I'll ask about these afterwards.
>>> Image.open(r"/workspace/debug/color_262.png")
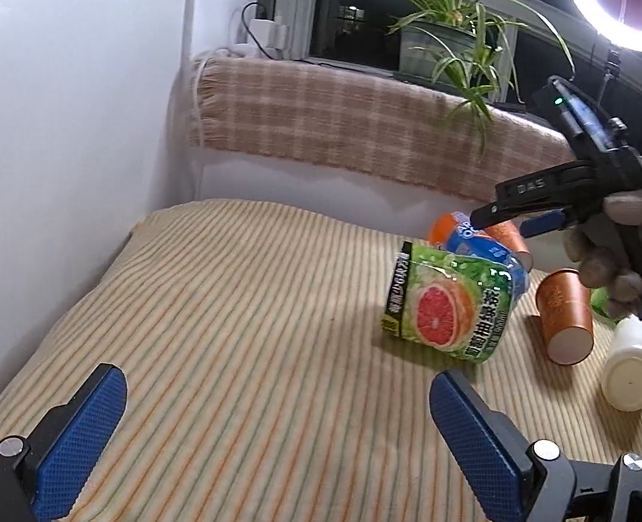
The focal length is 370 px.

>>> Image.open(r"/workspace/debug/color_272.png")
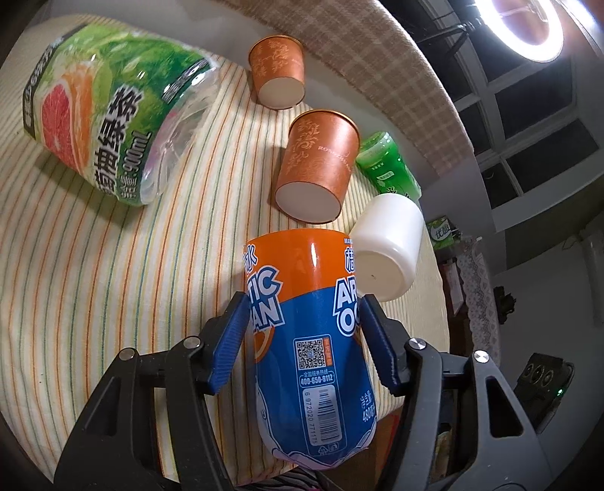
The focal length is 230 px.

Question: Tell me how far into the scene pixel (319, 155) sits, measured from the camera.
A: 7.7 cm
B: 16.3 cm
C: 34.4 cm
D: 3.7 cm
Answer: B

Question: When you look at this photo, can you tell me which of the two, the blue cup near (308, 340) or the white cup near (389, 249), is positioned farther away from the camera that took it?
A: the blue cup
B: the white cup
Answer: B

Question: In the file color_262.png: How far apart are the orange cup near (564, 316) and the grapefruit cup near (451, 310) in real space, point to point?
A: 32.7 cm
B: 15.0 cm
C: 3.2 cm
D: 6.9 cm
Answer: B

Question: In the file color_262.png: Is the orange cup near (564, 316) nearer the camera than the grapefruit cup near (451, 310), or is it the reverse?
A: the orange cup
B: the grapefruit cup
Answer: B

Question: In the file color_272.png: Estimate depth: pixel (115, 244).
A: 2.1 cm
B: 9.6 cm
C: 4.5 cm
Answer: B

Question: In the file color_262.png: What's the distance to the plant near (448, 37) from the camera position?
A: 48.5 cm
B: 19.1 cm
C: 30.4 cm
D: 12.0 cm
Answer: A

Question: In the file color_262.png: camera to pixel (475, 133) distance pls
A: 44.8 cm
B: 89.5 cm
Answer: A

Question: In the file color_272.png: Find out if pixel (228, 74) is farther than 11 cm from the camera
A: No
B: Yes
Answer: B

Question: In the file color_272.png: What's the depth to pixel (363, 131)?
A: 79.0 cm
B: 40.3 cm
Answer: B

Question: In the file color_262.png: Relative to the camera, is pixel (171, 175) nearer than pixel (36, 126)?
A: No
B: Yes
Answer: A

